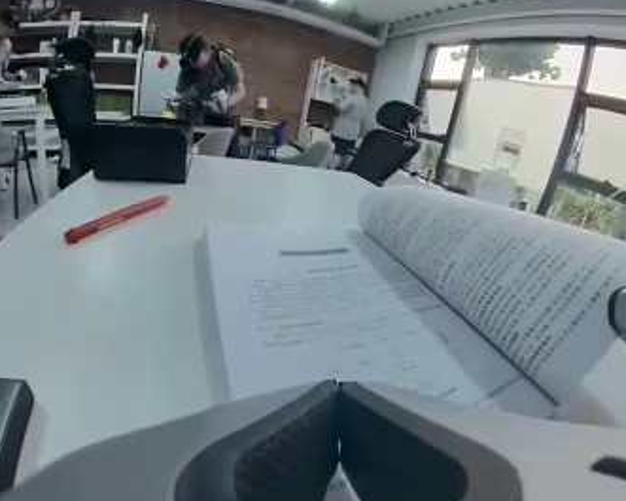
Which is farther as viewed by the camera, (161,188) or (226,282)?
(161,188)

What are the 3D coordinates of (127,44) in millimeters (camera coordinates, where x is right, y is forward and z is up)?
(-2406, 2811, 2601)

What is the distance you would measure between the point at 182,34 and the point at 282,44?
1.483 m

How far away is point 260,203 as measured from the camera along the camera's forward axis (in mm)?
392

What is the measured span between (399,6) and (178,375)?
16.149 ft

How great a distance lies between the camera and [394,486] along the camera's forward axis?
0.069 metres

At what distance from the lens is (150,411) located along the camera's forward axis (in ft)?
0.362

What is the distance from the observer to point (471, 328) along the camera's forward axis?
0.192 metres

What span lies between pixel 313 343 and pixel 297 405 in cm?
8.1

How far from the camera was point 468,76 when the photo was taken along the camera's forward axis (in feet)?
10.462

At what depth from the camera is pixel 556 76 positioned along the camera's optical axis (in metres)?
2.190

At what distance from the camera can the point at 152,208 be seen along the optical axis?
303mm

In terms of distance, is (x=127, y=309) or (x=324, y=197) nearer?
(x=127, y=309)

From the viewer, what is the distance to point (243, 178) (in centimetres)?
50.2

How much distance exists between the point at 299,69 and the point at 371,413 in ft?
16.158

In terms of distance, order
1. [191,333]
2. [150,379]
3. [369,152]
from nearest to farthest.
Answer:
1. [150,379]
2. [191,333]
3. [369,152]

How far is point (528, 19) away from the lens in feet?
6.840

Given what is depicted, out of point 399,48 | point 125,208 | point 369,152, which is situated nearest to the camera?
point 125,208

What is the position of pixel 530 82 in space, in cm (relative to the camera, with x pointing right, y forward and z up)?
(250.6, 247.8, 196.7)

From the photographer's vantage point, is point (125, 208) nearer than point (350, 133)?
Yes

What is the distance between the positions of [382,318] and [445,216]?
107mm

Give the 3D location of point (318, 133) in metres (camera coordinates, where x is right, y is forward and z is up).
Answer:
(0.074, 4.160, 1.799)

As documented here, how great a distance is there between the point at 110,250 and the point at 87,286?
0.174 ft
